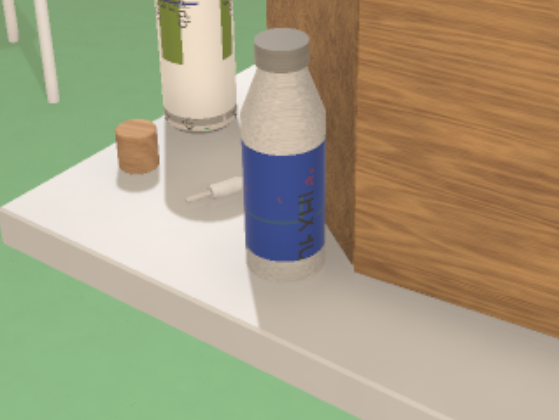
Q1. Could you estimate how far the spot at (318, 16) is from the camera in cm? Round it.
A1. About 70 centimetres

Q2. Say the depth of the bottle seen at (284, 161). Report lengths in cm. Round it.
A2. About 66 centimetres

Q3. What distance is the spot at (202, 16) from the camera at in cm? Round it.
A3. About 81 centimetres

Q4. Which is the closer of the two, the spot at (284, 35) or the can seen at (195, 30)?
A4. The spot at (284, 35)

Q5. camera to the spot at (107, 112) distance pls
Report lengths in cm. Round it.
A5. About 279 centimetres

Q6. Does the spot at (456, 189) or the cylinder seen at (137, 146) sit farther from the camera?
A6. The cylinder seen at (137, 146)

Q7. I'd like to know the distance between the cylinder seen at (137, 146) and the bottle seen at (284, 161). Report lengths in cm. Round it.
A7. About 17 centimetres

